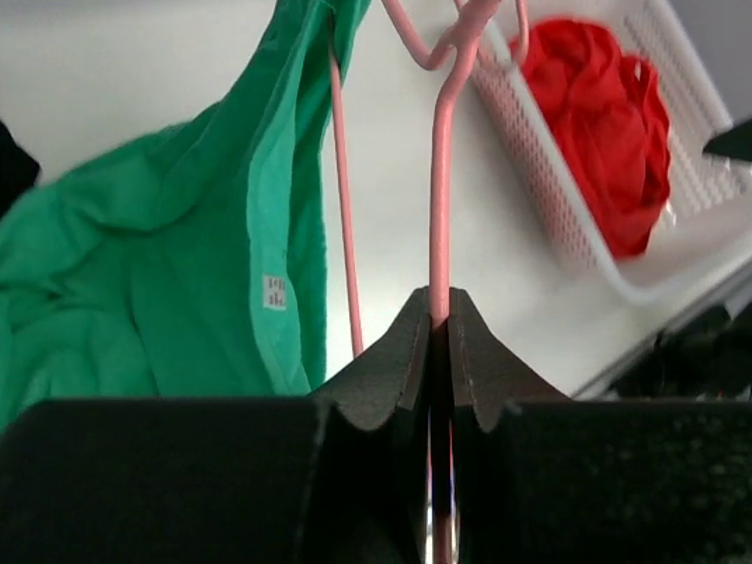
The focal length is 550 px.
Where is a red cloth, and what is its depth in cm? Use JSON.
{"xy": [598, 97], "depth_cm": 54.7}
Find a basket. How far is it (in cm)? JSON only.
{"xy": [719, 212], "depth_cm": 64.7}
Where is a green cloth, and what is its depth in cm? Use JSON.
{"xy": [142, 265], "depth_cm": 41.7}
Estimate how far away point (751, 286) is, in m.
0.705
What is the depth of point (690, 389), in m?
0.572
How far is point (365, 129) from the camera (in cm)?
54.1
